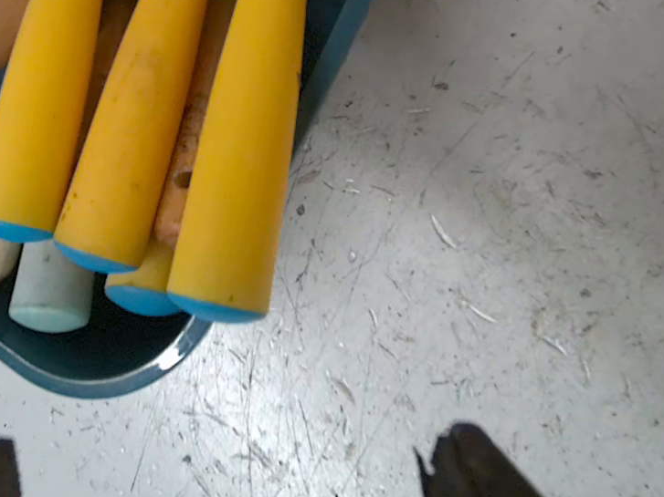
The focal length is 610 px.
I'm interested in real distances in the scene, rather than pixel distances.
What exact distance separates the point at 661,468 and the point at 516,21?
13.5cm

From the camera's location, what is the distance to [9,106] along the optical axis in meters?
0.152

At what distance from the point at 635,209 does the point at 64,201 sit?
17.4 cm

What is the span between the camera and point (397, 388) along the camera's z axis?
233 millimetres

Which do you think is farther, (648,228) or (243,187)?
(648,228)

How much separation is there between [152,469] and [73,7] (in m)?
0.169

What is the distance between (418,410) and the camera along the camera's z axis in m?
0.232

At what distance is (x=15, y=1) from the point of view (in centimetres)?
18.0

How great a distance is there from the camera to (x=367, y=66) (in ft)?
0.727

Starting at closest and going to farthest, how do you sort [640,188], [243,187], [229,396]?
[243,187] < [640,188] < [229,396]

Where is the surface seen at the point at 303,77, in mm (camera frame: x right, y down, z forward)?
(-9, -53, 201)

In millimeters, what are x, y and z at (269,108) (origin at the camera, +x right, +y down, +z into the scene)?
(-16, -33, 152)

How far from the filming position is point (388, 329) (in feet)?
0.757

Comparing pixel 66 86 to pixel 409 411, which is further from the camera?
pixel 409 411

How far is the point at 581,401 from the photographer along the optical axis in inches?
8.87

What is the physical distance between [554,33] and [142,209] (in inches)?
5.77

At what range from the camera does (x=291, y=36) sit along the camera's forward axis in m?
0.157

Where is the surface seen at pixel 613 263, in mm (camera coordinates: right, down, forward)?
(85, 1, 220)

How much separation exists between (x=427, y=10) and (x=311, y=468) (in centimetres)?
15.7

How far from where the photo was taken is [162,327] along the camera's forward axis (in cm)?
18.5

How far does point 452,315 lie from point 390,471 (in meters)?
0.055

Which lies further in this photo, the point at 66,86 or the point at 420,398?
the point at 420,398

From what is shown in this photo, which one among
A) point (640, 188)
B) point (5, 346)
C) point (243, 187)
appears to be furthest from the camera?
point (640, 188)
